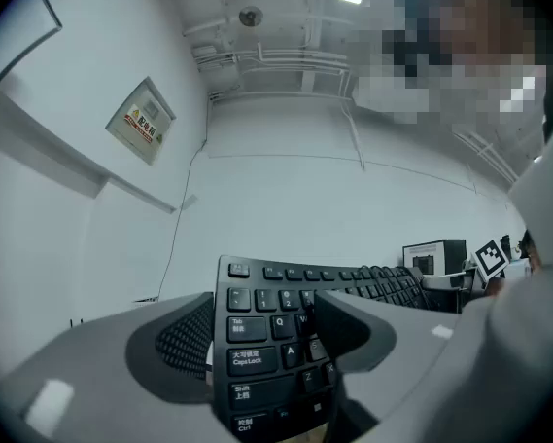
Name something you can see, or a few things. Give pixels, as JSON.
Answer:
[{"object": "wall", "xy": [296, 205]}]

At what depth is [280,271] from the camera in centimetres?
10.4

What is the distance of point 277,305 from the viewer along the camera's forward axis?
0.299 feet

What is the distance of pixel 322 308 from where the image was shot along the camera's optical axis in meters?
0.077

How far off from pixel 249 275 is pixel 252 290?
0.011m

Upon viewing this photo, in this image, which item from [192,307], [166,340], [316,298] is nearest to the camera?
[166,340]

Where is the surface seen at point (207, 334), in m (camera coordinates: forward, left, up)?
(0.068, 0.040, -0.067)

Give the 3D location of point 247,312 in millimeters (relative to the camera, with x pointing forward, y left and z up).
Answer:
(81, 17, -56)

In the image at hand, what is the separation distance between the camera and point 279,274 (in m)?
0.103

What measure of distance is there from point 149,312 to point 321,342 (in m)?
0.095

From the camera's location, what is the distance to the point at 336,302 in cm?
6.8

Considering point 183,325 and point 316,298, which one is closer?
point 183,325

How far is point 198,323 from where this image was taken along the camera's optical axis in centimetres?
6.1

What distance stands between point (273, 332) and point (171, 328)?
5.8cm

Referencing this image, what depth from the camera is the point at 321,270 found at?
0.377 feet

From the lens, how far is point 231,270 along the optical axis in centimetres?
9.4

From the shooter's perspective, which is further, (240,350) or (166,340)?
(240,350)

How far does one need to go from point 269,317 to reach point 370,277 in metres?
0.108
